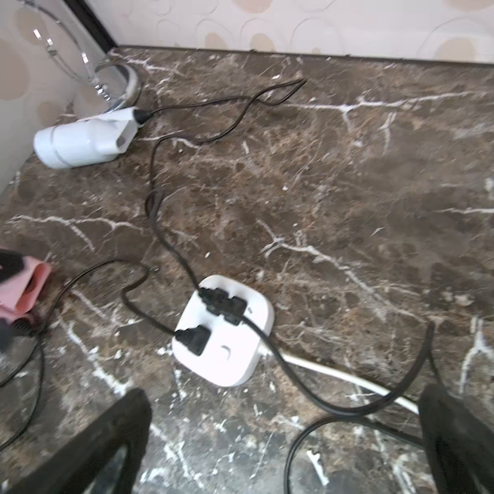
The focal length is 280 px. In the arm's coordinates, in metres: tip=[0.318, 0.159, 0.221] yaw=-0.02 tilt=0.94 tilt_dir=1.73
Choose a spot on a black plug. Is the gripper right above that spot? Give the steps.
Black plug: at (194, 336)
Going straight down, the gripper lands at: (332, 395)
Error right in the image ≈ -0.138 m
Error up in the image ≈ 0.050 m
Image right, in the arm's axes = (cos(yaw), sin(yaw)) = (cos(-0.02), sin(-0.02)) = (1.000, -0.020)
Image up, in the arm's axes = (-sin(yaw), cos(yaw)) = (0.020, 1.000)
Move = error right · image right + error up · image up = -0.138 · (1.000, -0.020) + 0.050 · (0.020, 1.000) = (-0.137, 0.053) m
Target = tip + move = (0.318, 0.159) + (-0.137, 0.053) = (0.181, 0.212) m
Length of the move = √((-0.137)² + 0.053²) = 0.147 m
Lined up (within 0.02 m)? 0.147 ≥ 0.02, so no
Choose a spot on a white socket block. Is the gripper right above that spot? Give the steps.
White socket block: at (224, 364)
Going straight down, the gripper lands at: (332, 395)
Error right in the image ≈ -0.107 m
Error up in the image ≈ 0.026 m
Image right, in the arm's axes = (cos(yaw), sin(yaw)) = (cos(-0.02), sin(-0.02)) = (1.000, -0.020)
Image up, in the arm's axes = (-sin(yaw), cos(yaw)) = (0.020, 1.000)
Move = error right · image right + error up · image up = -0.107 · (1.000, -0.020) + 0.026 · (0.020, 1.000) = (-0.106, 0.028) m
Target = tip + move = (0.318, 0.159) + (-0.106, 0.028) = (0.212, 0.187) m
Length of the move = √((-0.106)² + 0.028²) = 0.110 m
Lined up (within 0.02 m)? 0.110 ≥ 0.02, so no
